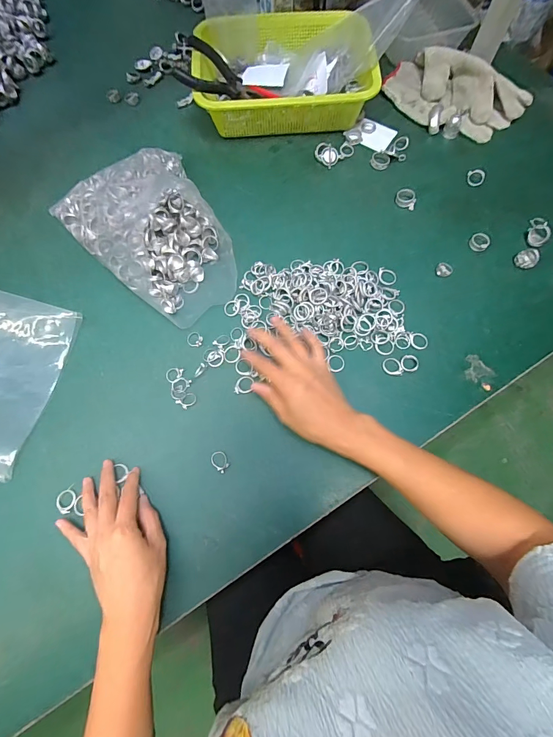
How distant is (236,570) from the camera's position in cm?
36.7

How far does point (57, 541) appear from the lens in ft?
1.258

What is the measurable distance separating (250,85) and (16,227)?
409 millimetres

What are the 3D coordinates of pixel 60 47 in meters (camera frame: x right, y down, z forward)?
(-0.388, -0.576, 0.629)

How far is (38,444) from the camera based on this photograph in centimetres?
41.0

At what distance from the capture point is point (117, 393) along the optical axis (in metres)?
0.434

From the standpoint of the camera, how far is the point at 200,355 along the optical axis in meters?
0.441

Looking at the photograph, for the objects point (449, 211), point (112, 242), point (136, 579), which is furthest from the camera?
point (449, 211)

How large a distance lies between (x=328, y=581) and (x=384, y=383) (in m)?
0.266

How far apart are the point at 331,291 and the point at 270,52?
449 mm

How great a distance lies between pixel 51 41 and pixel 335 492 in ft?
2.944

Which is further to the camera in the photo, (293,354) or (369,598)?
(293,354)

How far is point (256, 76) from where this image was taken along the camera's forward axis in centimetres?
53.9

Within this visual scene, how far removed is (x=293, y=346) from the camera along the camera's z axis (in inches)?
15.15

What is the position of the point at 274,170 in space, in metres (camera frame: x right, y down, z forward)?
(-0.002, -0.300, 0.532)

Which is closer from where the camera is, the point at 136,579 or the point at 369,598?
the point at 369,598

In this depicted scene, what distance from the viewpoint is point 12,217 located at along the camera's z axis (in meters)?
0.526

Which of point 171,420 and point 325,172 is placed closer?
point 171,420

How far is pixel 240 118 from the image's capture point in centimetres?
53.8

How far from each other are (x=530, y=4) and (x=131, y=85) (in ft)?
6.577

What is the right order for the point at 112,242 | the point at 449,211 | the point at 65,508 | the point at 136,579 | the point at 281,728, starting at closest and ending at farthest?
1. the point at 281,728
2. the point at 136,579
3. the point at 65,508
4. the point at 112,242
5. the point at 449,211

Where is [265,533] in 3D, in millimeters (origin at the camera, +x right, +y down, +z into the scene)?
(-12, 178, 377)

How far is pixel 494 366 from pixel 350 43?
1.812ft
